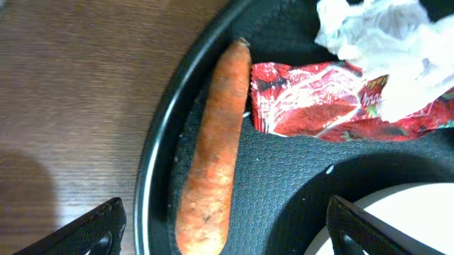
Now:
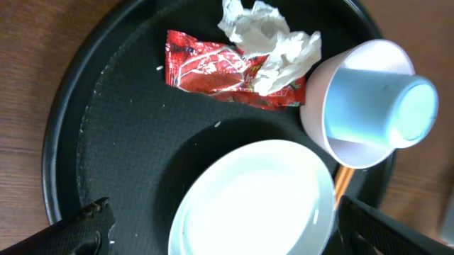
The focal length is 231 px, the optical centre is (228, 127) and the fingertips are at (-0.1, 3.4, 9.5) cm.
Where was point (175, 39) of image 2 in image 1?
[262, 73]
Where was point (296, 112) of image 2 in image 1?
[451, 136]
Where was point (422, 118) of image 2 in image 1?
out of view
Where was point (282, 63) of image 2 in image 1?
[423, 70]
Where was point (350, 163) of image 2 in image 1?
out of view
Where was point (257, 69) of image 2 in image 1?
[379, 85]
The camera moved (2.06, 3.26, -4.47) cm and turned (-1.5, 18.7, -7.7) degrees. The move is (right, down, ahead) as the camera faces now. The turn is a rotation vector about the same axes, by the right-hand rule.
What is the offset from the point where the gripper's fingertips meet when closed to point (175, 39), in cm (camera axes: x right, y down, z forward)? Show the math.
In image 1: (262, 73)
Lens distortion: small
Corrected for the turn = (262, 73) rotated by (1.5, -18.7, 7.7) degrees = (194, 66)
Disparity in y = 66 - 39 = 27 px
Pixels from centre = 66 - 127 = -61 px
Depth = (focal length × move down - pixels from centre × move ahead) / disparity = (231 × 3.26 - (-61) × (-4.47)) / 27 = (753.06 - 272.67) / 27 = 480.39 / 27 = 17.8 cm
Right of the camera = (x - centre x) × depth / focal length = (175 - 228) × 17.8 / 231 = -4.1 cm
Down from the camera = (y - centre y) × depth / focal length = (39 - 127) × 17.8 / 231 = -6.8 cm
Offset = (right, down, depth) - fingertips = (-4.1, -6.8, 17.8) - (-0.1, 3.4, 9.5) = (-4.0, -10.2, 8.3) cm
Between the fingers? no
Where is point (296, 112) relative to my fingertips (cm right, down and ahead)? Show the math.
In image 1: (451, 136)
Lens distortion: small
Corrected for the turn = (451, 136) rotated by (1.5, -18.7, 7.7) degrees = (335, 148)
Disparity in x = 335 - 296 = 39 px
Pixels from centre = 335 - 228 = 107 px
Depth = (focal length × move right - pixels from centre × move ahead) / disparity = (231 × 2.06 - 107 × (-4.47)) / 39 = (475.86 - (-478.29)) / 39 = 954.15 / 39 = 24.5 cm
Right of the camera = (x - centre x) × depth / focal length = (296 - 228) × 24.5 / 231 = 7.2 cm
Down from the camera = (y - centre y) × depth / focal length = (112 - 127) × 24.5 / 231 = -1.6 cm
Offset = (right, down, depth) - fingertips = (7.2, -1.6, 24.5) - (-0.1, 3.4, 9.5) = (7.3, -5.0, 15.0) cm
Between the fingers? no
